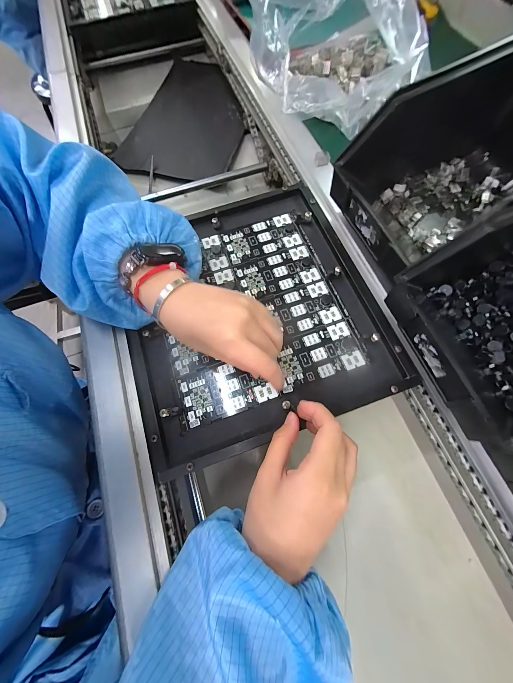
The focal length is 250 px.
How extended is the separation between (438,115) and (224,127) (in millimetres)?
475

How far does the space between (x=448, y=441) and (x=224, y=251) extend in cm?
32.3

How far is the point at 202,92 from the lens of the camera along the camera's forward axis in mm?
675

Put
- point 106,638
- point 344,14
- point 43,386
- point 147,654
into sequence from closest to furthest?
point 147,654 < point 43,386 < point 106,638 < point 344,14

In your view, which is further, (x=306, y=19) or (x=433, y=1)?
(x=433, y=1)

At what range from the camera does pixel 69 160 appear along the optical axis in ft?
0.76

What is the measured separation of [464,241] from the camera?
186 mm

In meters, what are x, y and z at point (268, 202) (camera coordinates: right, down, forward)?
(0.016, -0.193, 0.349)

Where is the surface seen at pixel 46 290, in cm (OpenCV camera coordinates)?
(-31.7, -7.6, 37.9)

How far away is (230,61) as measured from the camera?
493mm

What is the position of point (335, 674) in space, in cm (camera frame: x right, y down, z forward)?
(4.4, 18.4, 13.9)

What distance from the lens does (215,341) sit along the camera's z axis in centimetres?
19.4

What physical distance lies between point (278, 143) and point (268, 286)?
0.875ft

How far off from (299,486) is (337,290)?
219 millimetres

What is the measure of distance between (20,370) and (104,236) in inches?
5.70

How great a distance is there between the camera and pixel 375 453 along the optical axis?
1.089ft

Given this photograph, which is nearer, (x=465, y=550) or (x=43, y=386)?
(x=43, y=386)

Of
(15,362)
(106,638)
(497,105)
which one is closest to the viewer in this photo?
(15,362)

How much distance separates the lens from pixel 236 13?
523mm

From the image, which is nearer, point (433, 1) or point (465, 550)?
point (465, 550)

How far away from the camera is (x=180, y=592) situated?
17.5 centimetres

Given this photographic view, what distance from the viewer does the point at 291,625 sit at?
0.436 ft

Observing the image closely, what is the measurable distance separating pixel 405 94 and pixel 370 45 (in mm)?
265
